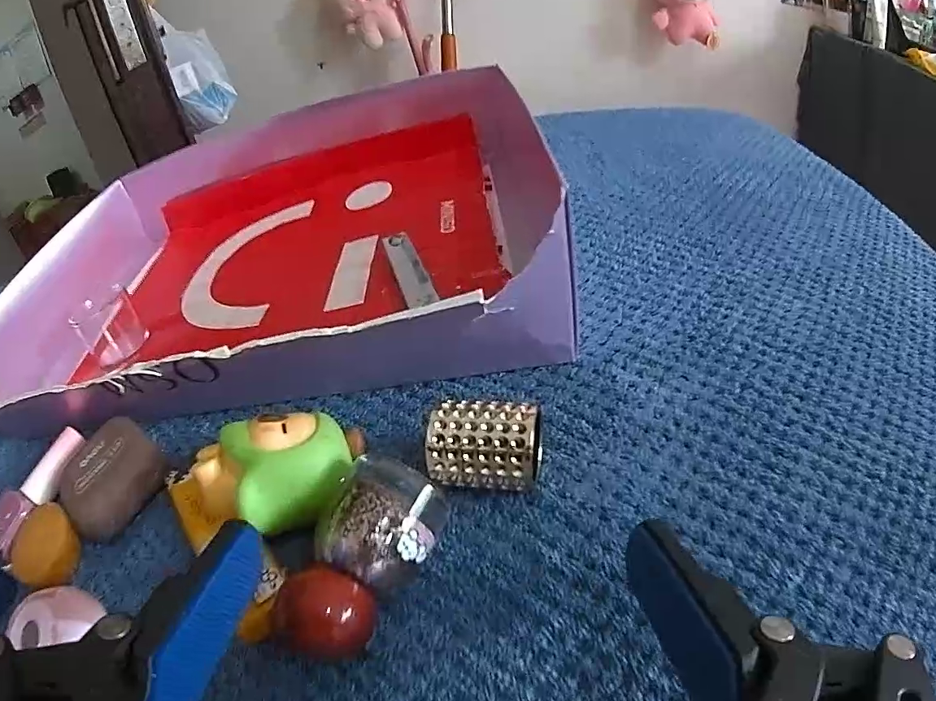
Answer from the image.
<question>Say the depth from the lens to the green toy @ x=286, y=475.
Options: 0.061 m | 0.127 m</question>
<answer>0.127 m</answer>
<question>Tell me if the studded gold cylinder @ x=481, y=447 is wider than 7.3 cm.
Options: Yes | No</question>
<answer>No</answer>
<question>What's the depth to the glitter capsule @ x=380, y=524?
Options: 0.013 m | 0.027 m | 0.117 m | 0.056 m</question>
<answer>0.117 m</answer>
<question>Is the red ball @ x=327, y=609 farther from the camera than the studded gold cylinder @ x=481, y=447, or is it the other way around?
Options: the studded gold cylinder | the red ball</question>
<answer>the studded gold cylinder</answer>
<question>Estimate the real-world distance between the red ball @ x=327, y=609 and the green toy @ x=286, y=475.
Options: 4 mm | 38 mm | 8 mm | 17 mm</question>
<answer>38 mm</answer>
